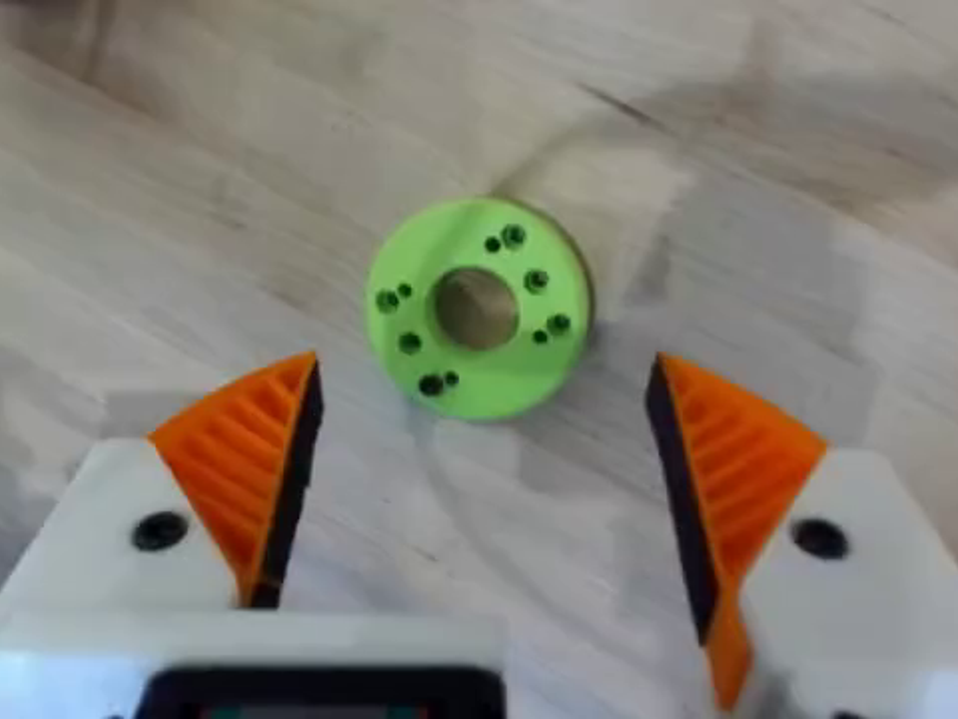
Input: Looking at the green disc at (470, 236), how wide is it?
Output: Roughly 9 cm.
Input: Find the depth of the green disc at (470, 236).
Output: Its depth is about 28 cm.
